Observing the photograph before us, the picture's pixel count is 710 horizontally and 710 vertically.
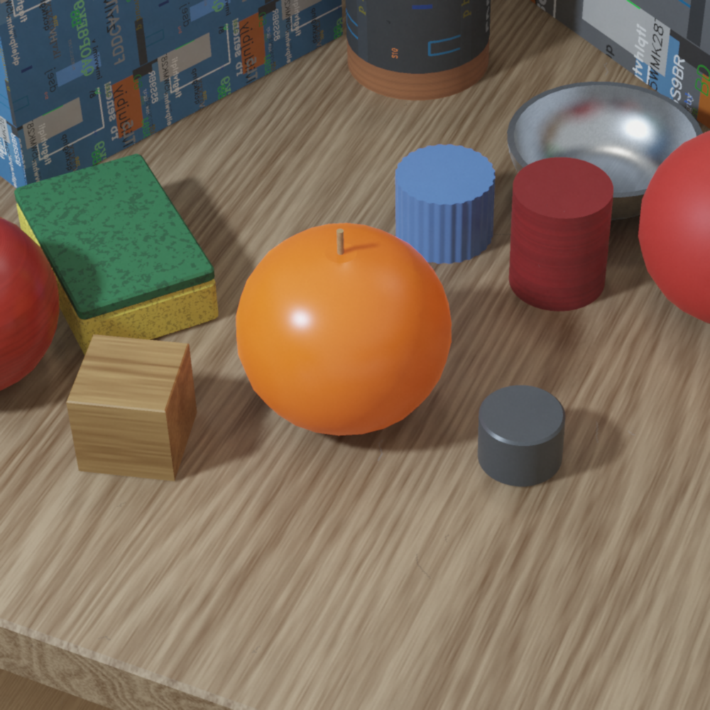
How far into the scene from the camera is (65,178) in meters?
0.77

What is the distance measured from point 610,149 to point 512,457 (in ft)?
0.69

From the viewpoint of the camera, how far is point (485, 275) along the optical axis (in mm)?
762

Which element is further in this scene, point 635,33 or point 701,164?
point 635,33

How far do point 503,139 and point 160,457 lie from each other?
0.828ft

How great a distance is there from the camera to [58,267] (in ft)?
2.39

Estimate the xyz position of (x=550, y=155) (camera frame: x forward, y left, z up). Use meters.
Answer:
(0.811, -0.087, 0.089)

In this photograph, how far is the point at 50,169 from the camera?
0.81 m

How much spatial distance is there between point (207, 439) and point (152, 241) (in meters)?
0.09

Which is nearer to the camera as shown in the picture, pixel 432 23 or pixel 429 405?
pixel 429 405

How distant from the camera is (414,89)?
851 millimetres

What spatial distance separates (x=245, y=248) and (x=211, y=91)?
10.9 cm

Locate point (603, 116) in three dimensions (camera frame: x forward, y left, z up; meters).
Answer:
(0.818, -0.112, 0.107)

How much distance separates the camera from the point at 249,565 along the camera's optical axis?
2.126 ft

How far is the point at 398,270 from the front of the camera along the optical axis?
657mm

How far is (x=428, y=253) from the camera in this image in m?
0.77

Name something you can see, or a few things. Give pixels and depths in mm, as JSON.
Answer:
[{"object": "sponge", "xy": [118, 252], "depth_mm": 735}]

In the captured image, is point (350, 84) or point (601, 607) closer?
point (601, 607)
